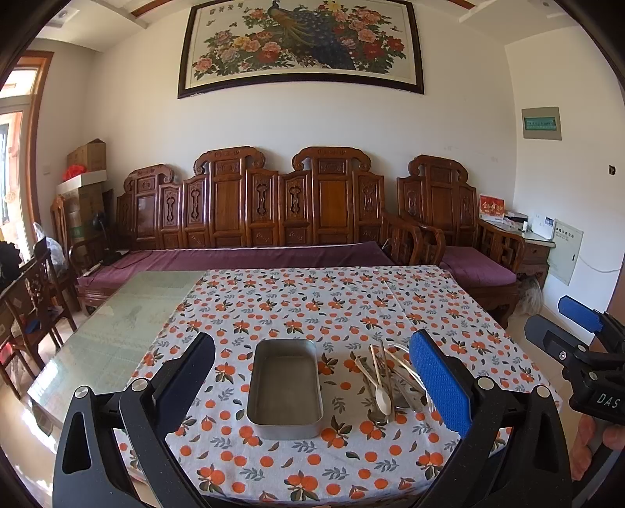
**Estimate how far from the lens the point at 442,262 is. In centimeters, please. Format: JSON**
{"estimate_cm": 121.7}

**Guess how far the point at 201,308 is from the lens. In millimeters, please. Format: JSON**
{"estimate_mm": 679}

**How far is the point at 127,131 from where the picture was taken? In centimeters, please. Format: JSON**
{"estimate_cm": 131.5}

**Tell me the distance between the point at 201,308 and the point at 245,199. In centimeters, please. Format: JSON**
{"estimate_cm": 101.4}

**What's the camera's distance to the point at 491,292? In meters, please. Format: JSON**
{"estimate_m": 1.057}

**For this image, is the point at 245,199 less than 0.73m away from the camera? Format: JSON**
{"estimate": false}

